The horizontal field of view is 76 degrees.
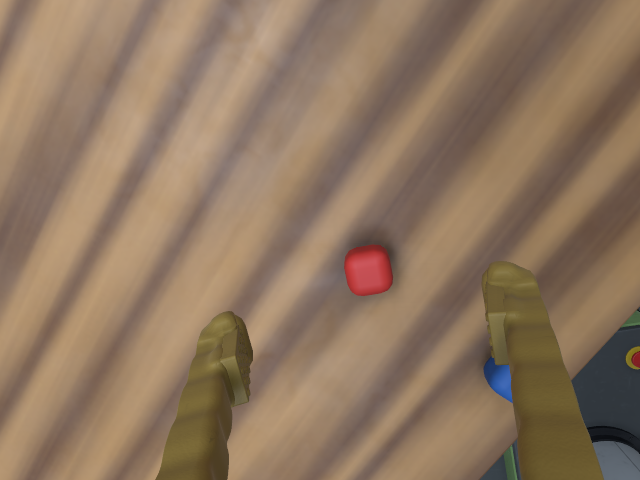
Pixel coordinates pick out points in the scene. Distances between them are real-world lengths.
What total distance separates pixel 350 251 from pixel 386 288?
2.9 centimetres

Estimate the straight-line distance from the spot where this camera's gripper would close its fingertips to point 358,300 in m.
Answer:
0.082

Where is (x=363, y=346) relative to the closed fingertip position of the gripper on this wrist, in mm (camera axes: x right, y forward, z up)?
(10, 88, -36)

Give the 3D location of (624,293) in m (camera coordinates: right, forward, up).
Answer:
(0.175, 0.234, -0.031)

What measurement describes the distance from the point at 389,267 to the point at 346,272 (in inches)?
0.93

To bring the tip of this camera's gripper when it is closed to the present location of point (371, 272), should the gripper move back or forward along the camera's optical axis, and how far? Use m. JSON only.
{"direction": "forward", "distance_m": 0.050}

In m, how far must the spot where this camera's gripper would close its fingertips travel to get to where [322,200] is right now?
0.090

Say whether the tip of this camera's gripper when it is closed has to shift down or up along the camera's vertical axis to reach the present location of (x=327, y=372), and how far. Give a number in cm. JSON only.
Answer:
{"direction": "down", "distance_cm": 5.5}

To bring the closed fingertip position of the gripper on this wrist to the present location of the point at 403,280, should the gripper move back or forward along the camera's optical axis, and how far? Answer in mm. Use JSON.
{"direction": "forward", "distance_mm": 76}

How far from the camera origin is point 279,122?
0.763 feet

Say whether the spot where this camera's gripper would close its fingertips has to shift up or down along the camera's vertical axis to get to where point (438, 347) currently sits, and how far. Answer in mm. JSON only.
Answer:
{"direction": "down", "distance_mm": 36}

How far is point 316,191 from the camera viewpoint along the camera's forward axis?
0.785ft

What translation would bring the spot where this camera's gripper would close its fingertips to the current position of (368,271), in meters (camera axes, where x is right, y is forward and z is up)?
(0.009, 0.050, 0.014)

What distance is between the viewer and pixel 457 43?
0.215 metres

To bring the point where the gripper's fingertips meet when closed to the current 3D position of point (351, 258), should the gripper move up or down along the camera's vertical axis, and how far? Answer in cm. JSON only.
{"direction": "up", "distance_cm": 2.1}

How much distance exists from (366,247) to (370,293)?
26mm

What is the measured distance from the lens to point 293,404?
27.2cm

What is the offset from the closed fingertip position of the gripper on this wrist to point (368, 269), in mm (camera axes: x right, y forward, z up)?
(9, 50, 15)

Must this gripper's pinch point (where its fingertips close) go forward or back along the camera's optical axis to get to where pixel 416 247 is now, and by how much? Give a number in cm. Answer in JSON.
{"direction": "forward", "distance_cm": 7.1}

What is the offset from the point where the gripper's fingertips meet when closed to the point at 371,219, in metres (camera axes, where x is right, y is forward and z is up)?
(0.013, 0.070, 0.043)
